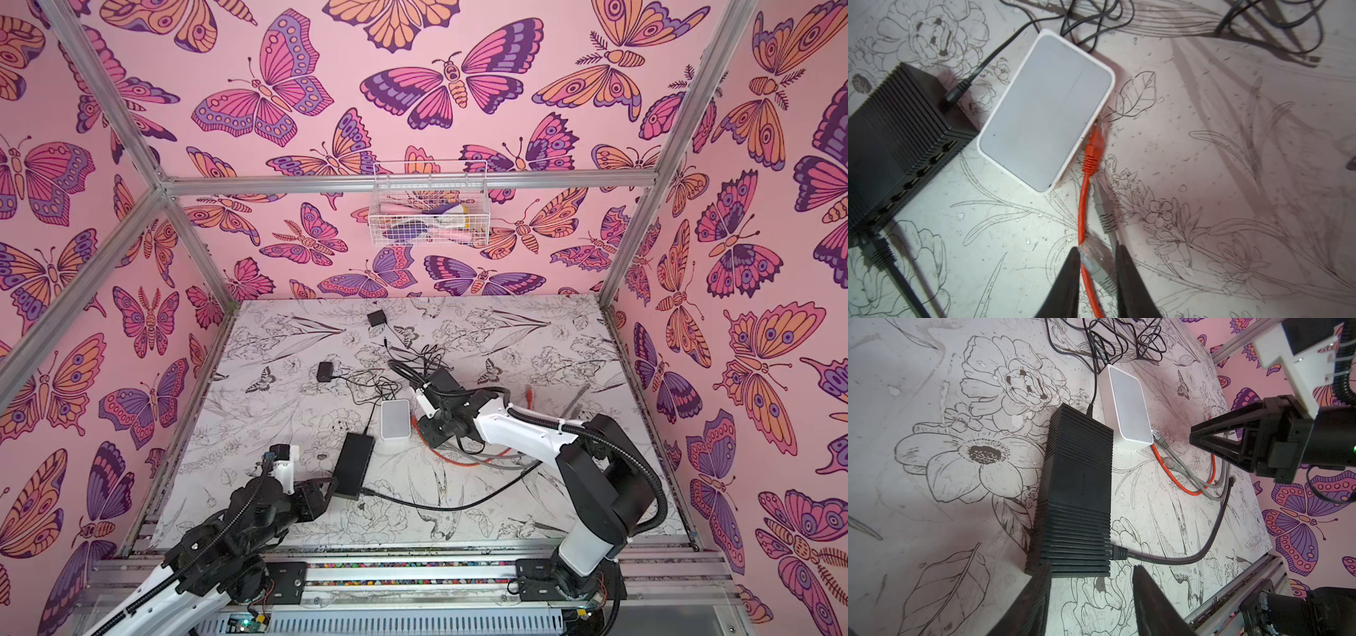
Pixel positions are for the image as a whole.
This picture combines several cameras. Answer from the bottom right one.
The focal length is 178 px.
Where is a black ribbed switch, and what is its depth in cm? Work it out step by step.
Pixel: (1076, 497)
Endpoints: (1066, 576), (1093, 419)
Size in pixels = sqrt((1093 - 1066)^2 + (576 - 419)^2) = 159 px
True size: about 13.7 cm
Distance from the camera = focal length * true size / size in pixels = 178 * 13.7 / 159 = 15.3 cm
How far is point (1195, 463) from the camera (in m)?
0.376
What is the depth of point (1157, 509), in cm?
25.9
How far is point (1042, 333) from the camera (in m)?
0.213
